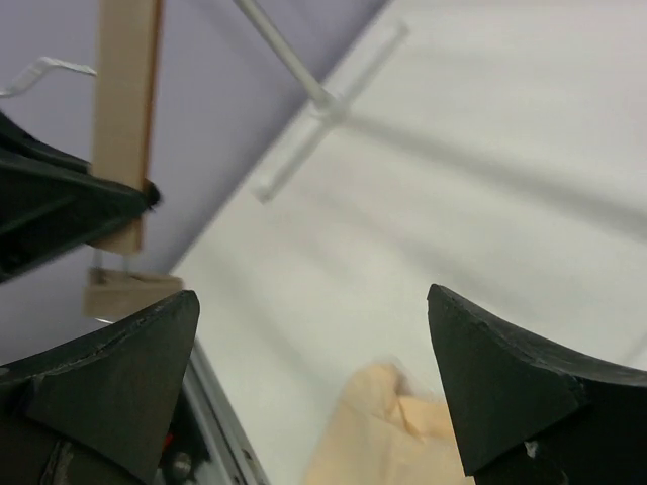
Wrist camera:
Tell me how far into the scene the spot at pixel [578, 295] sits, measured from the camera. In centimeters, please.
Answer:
32.4 centimeters
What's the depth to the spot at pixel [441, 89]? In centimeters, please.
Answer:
54.0 centimeters
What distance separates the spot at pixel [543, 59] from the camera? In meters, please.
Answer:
0.463 meters
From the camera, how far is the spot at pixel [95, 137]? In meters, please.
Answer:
0.200 meters
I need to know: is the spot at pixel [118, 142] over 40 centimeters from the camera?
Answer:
no
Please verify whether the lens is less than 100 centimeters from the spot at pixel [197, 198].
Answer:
yes
